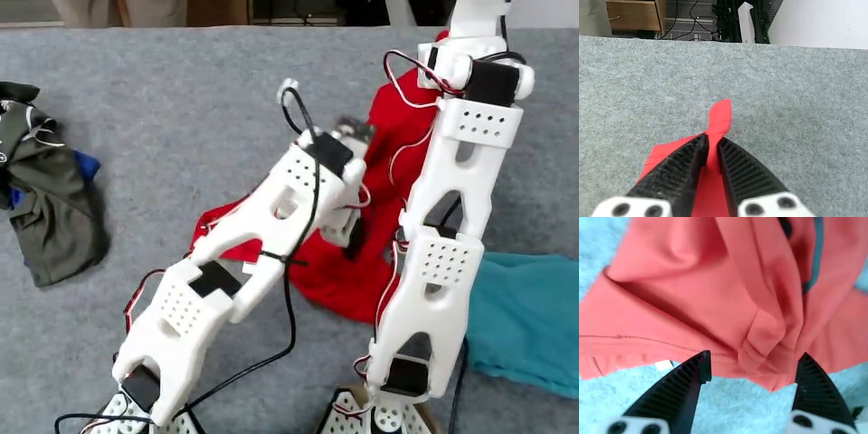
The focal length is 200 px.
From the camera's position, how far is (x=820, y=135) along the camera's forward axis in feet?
1.022

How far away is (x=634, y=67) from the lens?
31.9cm

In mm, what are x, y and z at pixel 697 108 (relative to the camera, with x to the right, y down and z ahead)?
(-36, 4, 306)

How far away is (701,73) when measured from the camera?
327 mm

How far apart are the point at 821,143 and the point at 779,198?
0.263 meters

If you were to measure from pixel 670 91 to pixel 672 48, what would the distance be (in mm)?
78

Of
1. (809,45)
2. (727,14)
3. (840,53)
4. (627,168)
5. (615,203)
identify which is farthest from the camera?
(727,14)

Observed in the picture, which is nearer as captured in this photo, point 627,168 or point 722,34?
point 627,168

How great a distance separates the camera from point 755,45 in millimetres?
357

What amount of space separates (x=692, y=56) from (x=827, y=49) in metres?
0.241

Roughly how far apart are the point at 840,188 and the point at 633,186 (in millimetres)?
280

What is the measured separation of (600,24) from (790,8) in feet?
2.345

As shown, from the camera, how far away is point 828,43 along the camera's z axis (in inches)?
23.85

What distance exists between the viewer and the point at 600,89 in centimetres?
30.3

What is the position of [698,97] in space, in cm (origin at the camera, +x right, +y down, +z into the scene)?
(-3.4, -1.4, 31.3)

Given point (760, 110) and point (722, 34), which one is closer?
point (760, 110)

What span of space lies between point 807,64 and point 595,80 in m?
0.340

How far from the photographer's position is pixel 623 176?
0.869 ft

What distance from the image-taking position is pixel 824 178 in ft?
0.953

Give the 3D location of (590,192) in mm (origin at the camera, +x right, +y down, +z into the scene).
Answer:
(-163, 107, 255)

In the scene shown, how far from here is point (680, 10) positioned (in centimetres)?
116.5

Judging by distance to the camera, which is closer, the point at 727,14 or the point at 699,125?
the point at 699,125

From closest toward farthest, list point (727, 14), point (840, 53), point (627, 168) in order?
1. point (627, 168)
2. point (840, 53)
3. point (727, 14)
